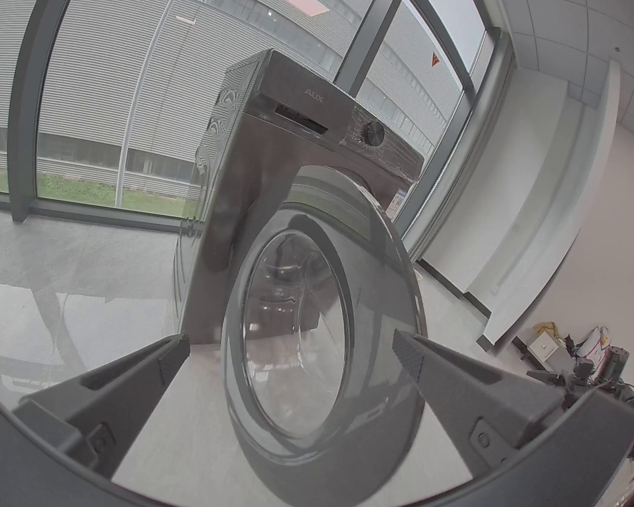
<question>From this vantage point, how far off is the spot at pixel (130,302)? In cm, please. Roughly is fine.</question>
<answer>Close to 61 cm.</answer>
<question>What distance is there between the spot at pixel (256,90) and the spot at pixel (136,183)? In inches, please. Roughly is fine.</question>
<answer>Roughly 38 in in a straight line.</answer>
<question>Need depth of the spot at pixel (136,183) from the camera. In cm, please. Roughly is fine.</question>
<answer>I'd say 82 cm.</answer>
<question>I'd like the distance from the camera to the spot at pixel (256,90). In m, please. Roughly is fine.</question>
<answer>It's roughly 0.29 m from the lens.</answer>
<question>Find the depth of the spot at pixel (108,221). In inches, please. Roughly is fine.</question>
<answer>31 in, roughly.</answer>
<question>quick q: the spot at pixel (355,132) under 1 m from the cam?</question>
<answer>yes</answer>
